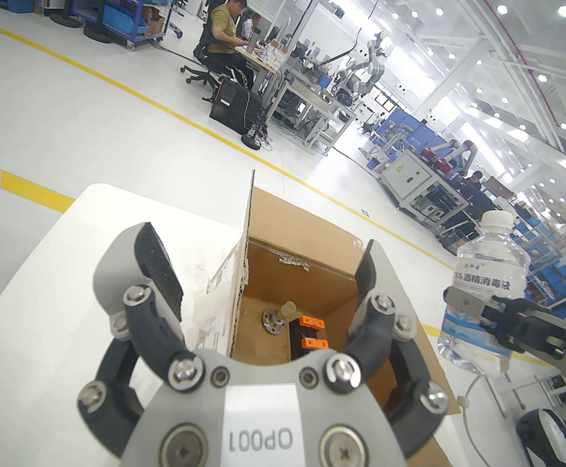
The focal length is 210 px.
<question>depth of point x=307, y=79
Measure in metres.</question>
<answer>3.191 metres.</answer>
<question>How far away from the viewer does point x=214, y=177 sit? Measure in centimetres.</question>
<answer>175.4 centimetres.</answer>
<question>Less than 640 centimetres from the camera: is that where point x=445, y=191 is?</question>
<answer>Yes.</answer>
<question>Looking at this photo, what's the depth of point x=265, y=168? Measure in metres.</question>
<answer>2.335 metres.</answer>
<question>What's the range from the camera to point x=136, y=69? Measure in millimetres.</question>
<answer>2235 millimetres.</answer>
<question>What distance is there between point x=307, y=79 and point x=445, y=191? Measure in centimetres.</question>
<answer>335.1 centimetres.</answer>
